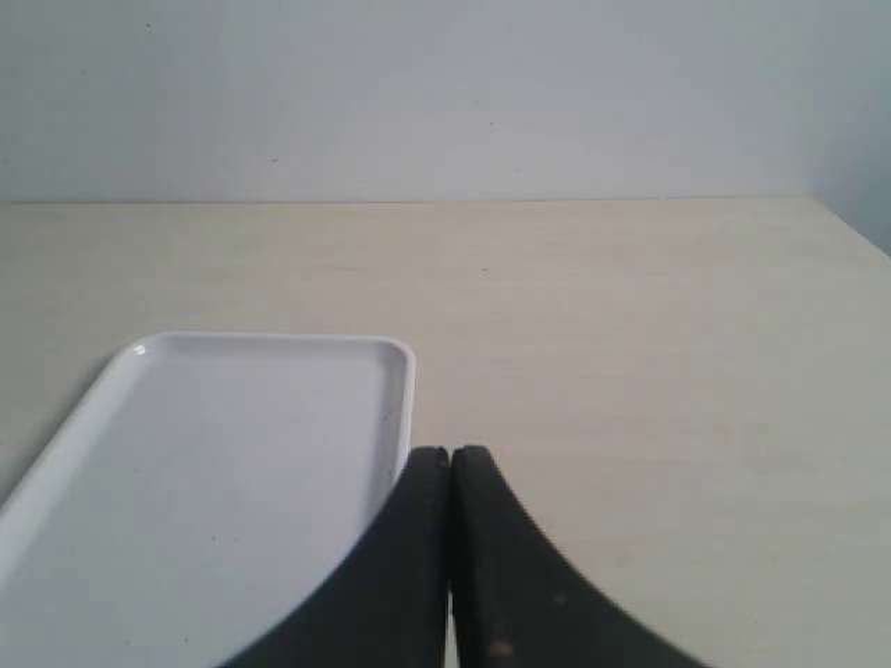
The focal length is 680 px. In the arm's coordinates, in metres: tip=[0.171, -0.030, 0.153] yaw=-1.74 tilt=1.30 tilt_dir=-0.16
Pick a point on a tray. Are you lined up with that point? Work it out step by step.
Tray: pixel (210, 461)
Going straight down, the gripper lands: below the picture
Error right in the picture ≈ -0.125 m
Error up in the picture ≈ 0.181 m
Picture right, in the arm's axes = (cos(yaw), sin(yaw)) = (cos(-1.74), sin(-1.74)) = (-0.168, -0.986)
Picture up, in the arm's axes = (-sin(yaw), cos(yaw)) = (0.986, -0.168)
Move = error right * picture right + error up * picture up = -0.125 * (-0.168, -0.986) + 0.181 * (0.986, -0.168) = (0.199, 0.093) m
New position = tip + move = (0.171, -0.030) + (0.199, 0.093) = (0.370, 0.063) m
Distance to move = sqrt(0.199^2 + 0.093^2) = 0.220 m
Lined up (within 0.02 m)? 0.220 >= 0.02, so no
